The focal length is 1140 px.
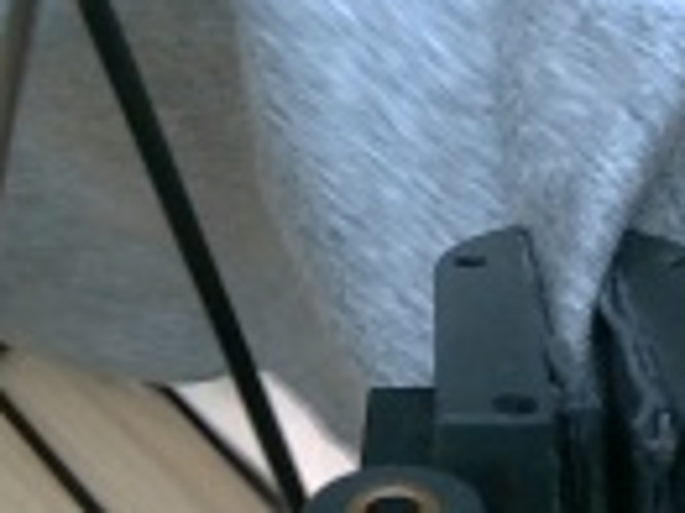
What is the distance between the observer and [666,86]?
10.5 centimetres

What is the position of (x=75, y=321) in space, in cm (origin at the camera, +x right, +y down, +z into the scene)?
(-5.5, 1.4, 24.5)

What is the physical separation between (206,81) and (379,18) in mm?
32

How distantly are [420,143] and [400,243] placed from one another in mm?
12

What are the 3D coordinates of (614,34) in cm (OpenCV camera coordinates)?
(2.7, -2.2, 10.9)

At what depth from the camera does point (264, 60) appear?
0.150 metres

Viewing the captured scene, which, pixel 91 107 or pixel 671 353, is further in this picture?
pixel 91 107

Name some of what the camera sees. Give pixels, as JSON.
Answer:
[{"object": "rack", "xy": [154, 175]}]

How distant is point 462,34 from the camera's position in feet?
0.475

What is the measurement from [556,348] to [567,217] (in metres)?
0.014

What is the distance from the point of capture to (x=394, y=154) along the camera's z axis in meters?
0.134

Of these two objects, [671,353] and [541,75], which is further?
[541,75]

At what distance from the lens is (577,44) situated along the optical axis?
111 mm

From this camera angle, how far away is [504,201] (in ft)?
0.406

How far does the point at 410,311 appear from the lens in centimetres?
12.8

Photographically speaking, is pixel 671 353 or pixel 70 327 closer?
pixel 671 353

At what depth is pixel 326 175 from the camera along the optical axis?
13.7 cm

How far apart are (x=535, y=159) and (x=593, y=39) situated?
0.043 feet
